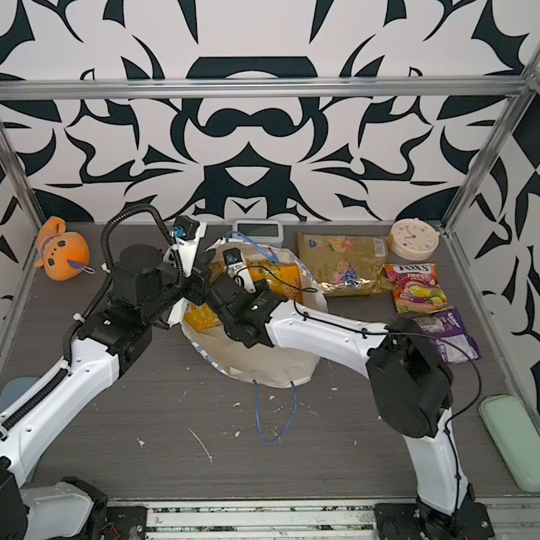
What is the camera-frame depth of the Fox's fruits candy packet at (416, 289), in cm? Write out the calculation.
Physical span ≈ 14.8 cm
Opposite edges: (387, 289), (445, 289)
Span in the image = 445 - 387 = 58 px
Focal length ≈ 430 px
Distance = focal length * physical span / span in the image = 430 * 14.8 / 58 = 109.7 cm
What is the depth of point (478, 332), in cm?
102.2
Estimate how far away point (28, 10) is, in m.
0.84
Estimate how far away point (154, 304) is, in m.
0.64
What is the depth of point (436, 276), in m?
1.10
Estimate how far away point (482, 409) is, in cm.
87.5
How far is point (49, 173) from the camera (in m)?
1.15
